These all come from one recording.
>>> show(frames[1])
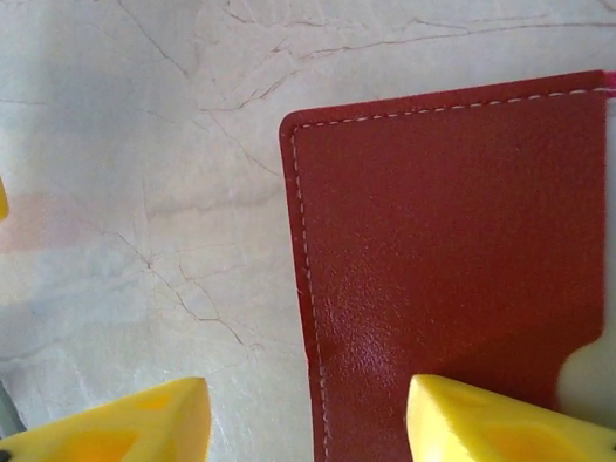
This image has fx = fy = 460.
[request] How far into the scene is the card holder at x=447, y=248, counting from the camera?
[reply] 8.8 cm
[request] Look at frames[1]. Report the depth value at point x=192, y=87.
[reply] 14.3 cm
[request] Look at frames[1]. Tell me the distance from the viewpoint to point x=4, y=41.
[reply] 24.3 cm
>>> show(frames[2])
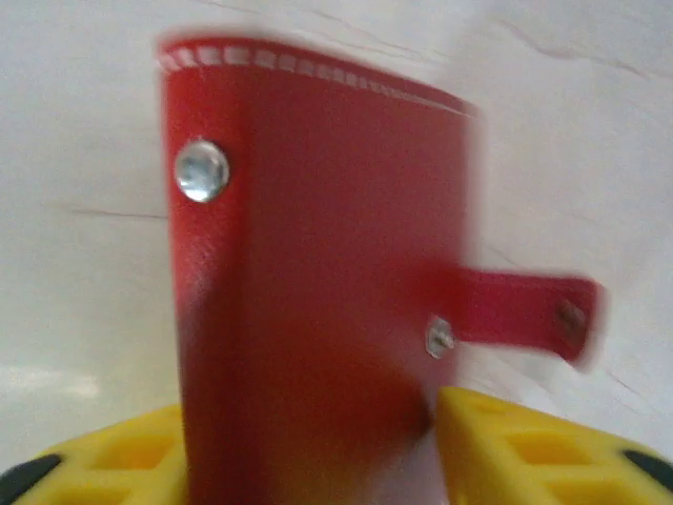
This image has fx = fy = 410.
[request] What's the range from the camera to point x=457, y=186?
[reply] 10.3 cm
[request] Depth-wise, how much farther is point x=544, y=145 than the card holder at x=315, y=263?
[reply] 5.9 cm
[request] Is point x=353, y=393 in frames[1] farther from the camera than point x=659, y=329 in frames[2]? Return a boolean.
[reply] False
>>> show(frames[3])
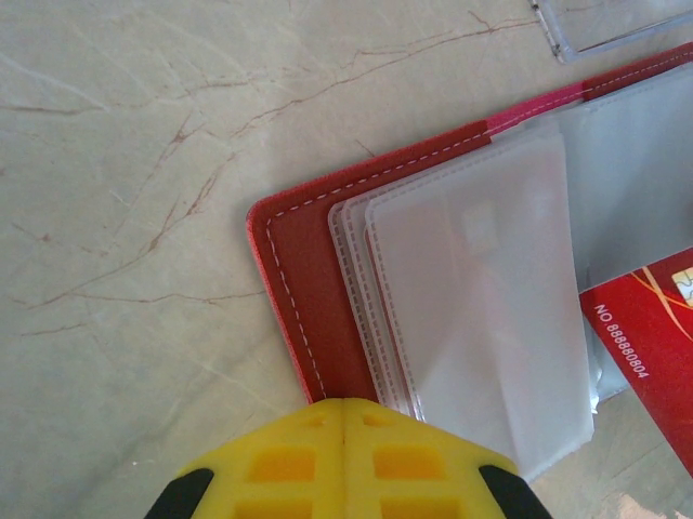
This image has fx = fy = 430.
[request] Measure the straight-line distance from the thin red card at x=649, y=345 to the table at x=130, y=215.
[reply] 12.7 cm
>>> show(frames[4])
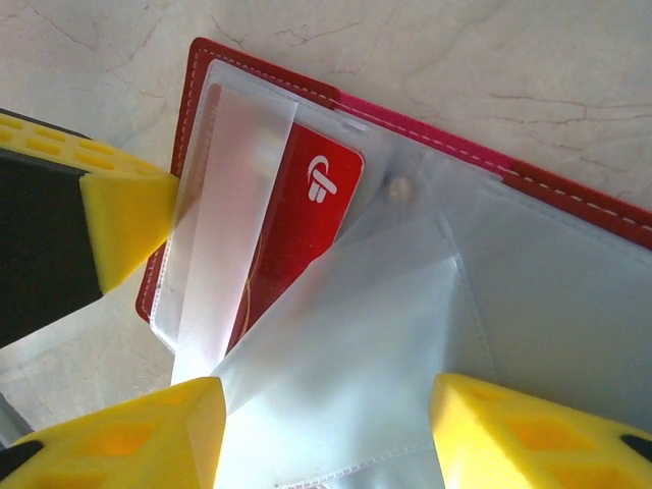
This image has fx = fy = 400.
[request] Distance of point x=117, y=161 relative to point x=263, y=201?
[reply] 4.8 cm
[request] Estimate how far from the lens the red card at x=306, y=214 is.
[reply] 11.0 cm
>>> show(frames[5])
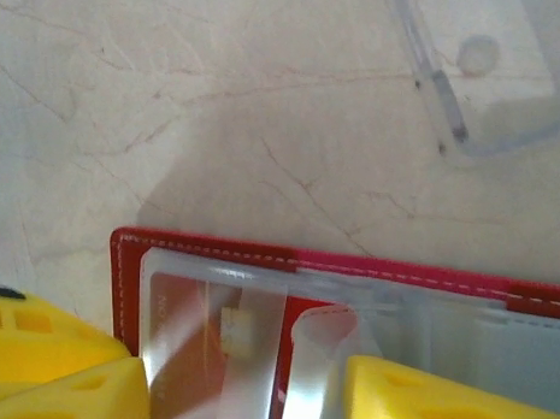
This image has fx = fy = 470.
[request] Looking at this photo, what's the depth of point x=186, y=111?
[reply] 12.3 cm
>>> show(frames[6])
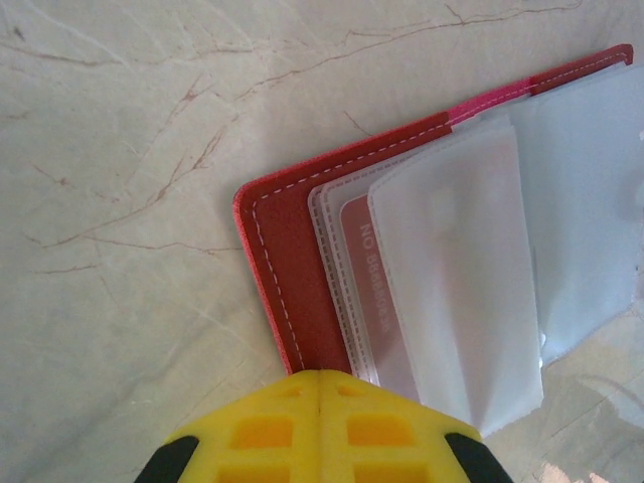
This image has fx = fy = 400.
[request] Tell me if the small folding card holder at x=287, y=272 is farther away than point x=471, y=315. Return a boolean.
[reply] False
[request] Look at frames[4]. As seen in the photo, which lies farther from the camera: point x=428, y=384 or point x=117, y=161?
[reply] Point x=117, y=161
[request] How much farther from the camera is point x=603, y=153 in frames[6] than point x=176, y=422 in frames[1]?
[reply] 5.3 cm
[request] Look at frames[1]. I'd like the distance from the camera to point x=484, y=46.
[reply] 8.6 cm
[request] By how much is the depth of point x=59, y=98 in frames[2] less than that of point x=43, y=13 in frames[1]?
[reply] 12.3 cm
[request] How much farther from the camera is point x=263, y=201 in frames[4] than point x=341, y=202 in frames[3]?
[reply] 3.5 cm
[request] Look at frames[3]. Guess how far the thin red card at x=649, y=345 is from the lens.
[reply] 11.1 cm
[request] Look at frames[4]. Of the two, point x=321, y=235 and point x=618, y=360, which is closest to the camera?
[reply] Point x=618, y=360
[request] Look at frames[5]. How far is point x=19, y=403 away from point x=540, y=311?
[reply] 9.2 cm
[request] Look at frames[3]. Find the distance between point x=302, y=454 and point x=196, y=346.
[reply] 2.7 cm
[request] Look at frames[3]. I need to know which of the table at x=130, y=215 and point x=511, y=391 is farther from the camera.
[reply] Point x=511, y=391
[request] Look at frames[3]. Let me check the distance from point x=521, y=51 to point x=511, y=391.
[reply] 8.6 cm
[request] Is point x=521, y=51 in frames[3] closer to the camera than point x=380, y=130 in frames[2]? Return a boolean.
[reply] False
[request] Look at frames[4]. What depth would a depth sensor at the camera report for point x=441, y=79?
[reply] 9.0 cm
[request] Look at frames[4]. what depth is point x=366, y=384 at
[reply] 10.2 cm
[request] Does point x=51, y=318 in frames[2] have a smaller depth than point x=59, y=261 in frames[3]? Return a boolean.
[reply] False
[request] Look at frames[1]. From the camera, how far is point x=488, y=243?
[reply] 8.4 cm
